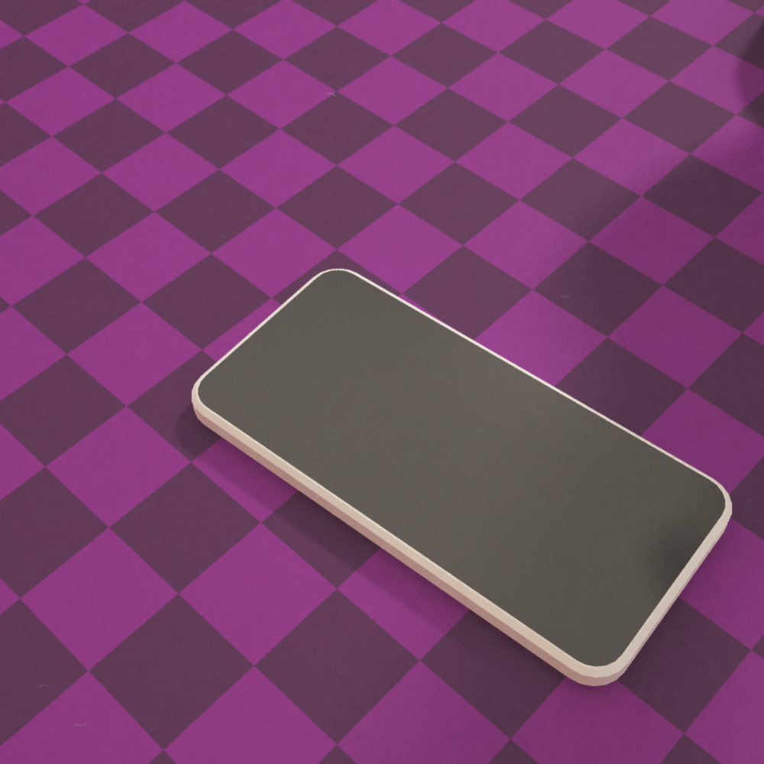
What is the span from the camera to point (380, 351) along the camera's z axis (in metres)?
0.330

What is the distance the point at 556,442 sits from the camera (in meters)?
0.309

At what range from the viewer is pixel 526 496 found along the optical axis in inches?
11.74

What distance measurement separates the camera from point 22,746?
10.55 inches

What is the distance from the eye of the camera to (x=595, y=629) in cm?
27.4

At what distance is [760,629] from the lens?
11.12 inches

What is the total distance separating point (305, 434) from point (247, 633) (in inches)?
2.26

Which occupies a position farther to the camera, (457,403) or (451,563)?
(457,403)

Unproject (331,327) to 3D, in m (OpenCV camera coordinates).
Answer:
(-0.015, -0.016, 0.336)

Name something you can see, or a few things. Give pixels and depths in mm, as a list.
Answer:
- phone (469, 471): 304 mm

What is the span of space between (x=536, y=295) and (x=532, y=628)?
0.118 metres

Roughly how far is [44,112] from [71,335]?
111mm

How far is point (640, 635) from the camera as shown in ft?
0.898

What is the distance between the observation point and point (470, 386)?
32.1 cm

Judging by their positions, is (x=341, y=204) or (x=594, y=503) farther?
(x=341, y=204)

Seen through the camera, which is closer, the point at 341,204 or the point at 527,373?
the point at 527,373

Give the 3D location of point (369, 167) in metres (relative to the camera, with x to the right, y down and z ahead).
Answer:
(-0.004, -0.074, 0.392)

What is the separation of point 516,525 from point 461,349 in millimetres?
60
